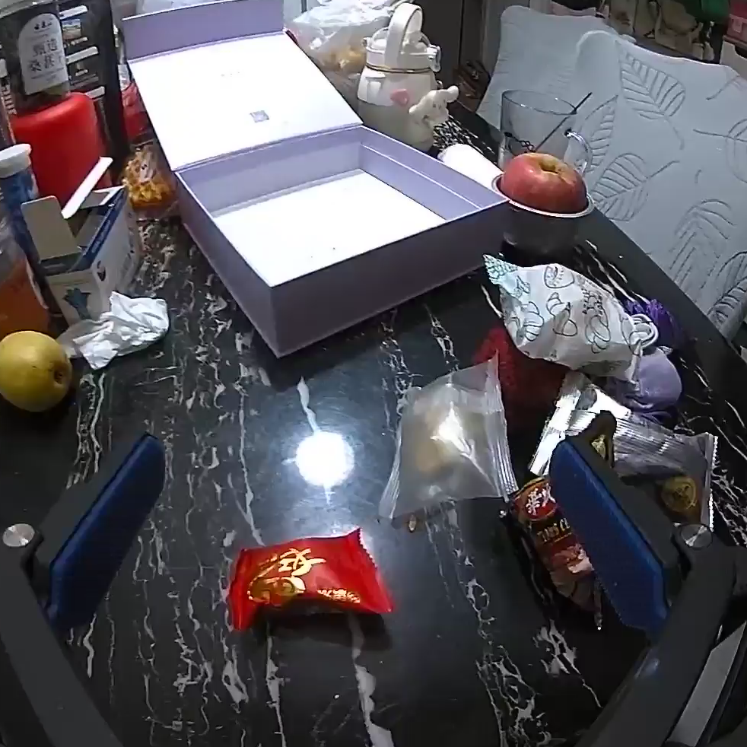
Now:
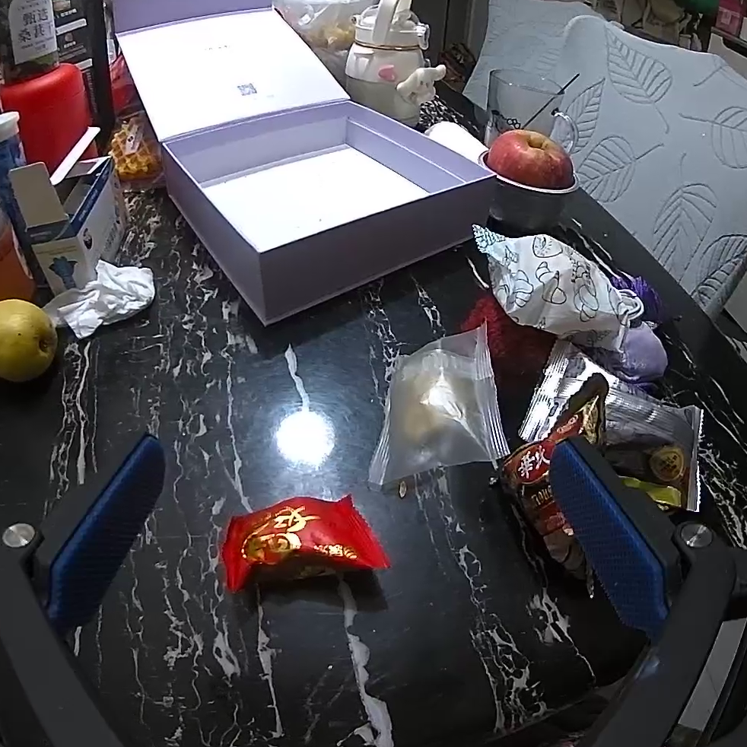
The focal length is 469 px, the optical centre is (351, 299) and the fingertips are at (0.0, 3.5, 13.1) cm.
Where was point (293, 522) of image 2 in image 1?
[299, 565]
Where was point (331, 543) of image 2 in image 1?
[335, 587]
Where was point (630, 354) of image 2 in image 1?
[643, 381]
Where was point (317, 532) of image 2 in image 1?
[323, 575]
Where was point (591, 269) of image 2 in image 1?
[603, 298]
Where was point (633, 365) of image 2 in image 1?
[646, 393]
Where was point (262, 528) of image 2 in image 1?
[267, 570]
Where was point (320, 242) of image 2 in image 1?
[333, 274]
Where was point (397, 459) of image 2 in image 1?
[408, 493]
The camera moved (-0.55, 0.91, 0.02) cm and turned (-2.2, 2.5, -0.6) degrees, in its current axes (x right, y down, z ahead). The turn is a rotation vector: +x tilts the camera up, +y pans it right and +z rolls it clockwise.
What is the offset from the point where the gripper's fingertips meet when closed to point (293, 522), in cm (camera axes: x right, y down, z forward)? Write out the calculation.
Match in image 1: (299, 565)
Lens distortion: too large to triangulate
Depth by eye ≈ 17.7 cm
Right of the camera ≈ -2.4 cm
Down from the camera ≈ 9.2 cm
From the fingertips = (right, down, depth) − fingertips = (-2.4, 9.2, 17.7) − (0.0, 3.5, 13.1) = (-2.4, 5.7, 4.6) cm
Between the fingers? no
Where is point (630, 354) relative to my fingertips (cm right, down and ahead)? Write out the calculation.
Match in image 1: (643, 381)
Lens distortion: too large to triangulate
Depth by eye ≈ 25.6 cm
Right of the camera ≈ 17.5 cm
Down from the camera ≈ 3.4 cm
From the fingertips = (right, down, depth) − fingertips = (17.5, 3.4, 25.6) − (0.0, 3.5, 13.1) = (17.5, -0.1, 12.5) cm
Between the fingers? no
